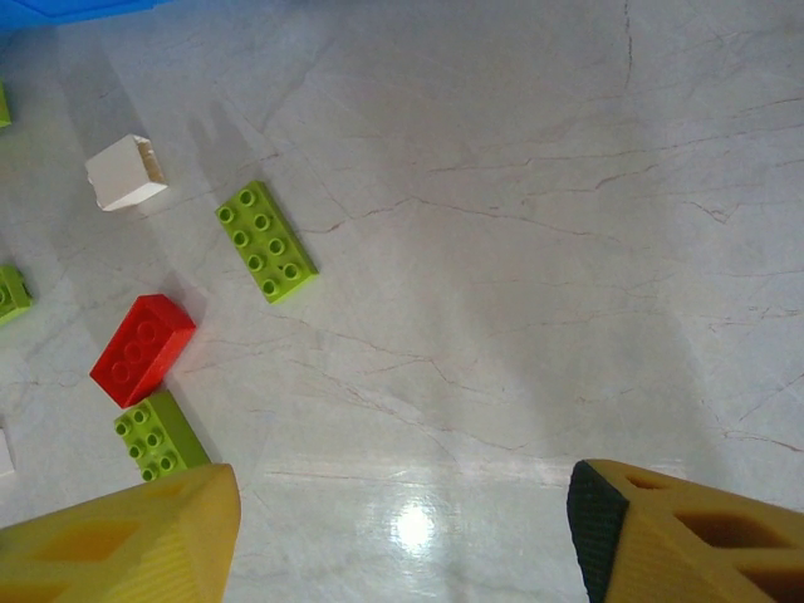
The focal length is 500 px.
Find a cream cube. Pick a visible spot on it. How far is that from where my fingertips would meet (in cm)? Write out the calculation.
Where the fingertips would meet: pixel (404, 489), depth: about 9.3 cm
Cream cube: pixel (123, 172), depth: about 28.7 cm
Forward = object depth - fingertip depth = 28.7 - 9.3 = 19.4 cm
Right of the fingertips: about -16.1 cm
Down from the fingertips: about -11.1 cm
Distance = sqrt(forward^2 + right^2 + down^2) = sqrt(19.4^2 + (-16.1)^2 + (-11.1)^2) = 27.5 cm
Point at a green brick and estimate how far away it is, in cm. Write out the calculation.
Location: (269, 248)
Edges: (237, 194), (294, 290)
Span in pixels = sqrt((294 - 237)^2 + (290 - 194)^2) = 112 px
Actual span: about 6.1 cm
Depth = focal length * actual span / span in pixels = 500 * 6.1 / 112 = 27.2 cm
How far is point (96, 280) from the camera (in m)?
0.318
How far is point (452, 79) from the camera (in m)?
0.248
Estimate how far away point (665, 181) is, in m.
0.227
